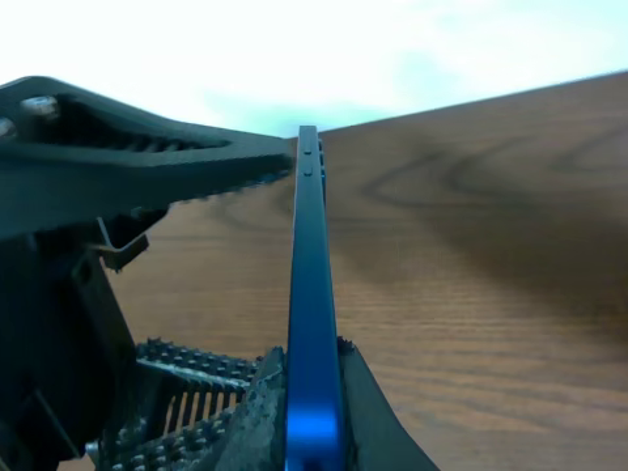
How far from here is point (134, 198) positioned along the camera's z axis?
0.087m

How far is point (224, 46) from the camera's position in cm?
43.7

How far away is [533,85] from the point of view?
0.469 metres

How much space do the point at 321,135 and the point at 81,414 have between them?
1.597 ft

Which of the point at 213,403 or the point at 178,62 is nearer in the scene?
the point at 213,403

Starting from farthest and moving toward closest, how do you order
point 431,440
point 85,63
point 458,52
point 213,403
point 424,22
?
point 85,63
point 458,52
point 424,22
point 431,440
point 213,403

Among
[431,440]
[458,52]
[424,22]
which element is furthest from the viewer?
[458,52]

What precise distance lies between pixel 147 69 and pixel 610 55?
1.605 ft

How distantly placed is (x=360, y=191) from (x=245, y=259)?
0.524 ft

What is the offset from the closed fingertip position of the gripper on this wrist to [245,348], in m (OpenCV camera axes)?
(-0.072, 0.087, 0.360)

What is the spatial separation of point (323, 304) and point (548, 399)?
330 mm

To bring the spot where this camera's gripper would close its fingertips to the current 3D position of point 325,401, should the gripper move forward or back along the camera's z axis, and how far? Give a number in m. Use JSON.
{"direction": "back", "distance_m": 0.023}

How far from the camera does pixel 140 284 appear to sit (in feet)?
1.813

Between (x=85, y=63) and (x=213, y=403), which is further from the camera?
(x=85, y=63)

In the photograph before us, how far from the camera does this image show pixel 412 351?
0.395 meters

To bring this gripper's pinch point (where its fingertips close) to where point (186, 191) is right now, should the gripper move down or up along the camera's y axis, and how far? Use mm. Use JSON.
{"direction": "up", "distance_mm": 44}

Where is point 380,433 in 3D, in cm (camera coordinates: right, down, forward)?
(1.0, 2.9, 6.3)

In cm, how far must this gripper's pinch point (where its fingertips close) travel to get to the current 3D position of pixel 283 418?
2.4

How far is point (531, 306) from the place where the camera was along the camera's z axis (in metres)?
0.378

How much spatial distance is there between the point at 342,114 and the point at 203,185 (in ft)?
1.456

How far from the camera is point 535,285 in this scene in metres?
0.385

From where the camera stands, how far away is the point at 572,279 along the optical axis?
377 mm

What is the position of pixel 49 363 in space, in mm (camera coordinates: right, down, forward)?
(-79, 38, 124)

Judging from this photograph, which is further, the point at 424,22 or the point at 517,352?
the point at 424,22

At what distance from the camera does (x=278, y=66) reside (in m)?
0.455

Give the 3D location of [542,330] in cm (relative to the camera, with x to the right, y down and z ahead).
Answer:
(19.5, 8.1, 36.6)

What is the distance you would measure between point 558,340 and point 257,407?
361 millimetres
